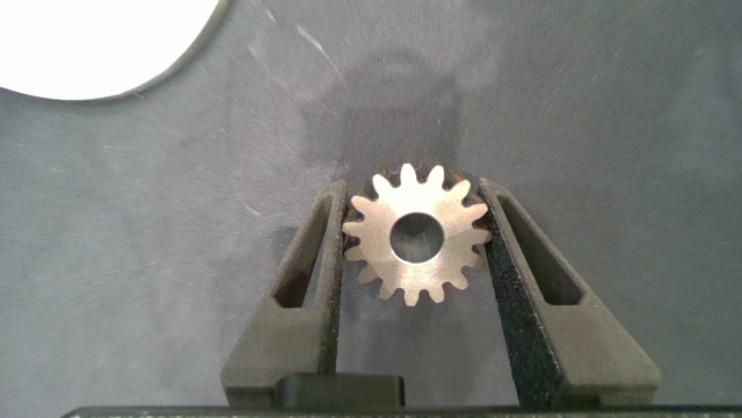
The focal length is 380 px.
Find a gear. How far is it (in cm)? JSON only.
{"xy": [419, 236], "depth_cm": 12.2}
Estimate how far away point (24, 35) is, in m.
0.134
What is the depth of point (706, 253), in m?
0.153
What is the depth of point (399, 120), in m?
0.144
